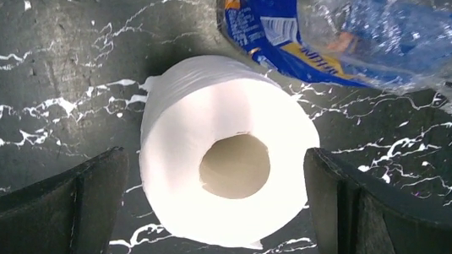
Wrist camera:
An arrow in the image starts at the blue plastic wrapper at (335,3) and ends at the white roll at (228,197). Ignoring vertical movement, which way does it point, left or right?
Left
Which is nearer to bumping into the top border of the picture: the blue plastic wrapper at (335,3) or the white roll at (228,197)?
The blue plastic wrapper
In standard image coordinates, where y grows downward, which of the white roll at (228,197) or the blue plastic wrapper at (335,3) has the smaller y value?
The blue plastic wrapper
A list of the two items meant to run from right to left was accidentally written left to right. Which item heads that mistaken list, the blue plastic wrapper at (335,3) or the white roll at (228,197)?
The white roll
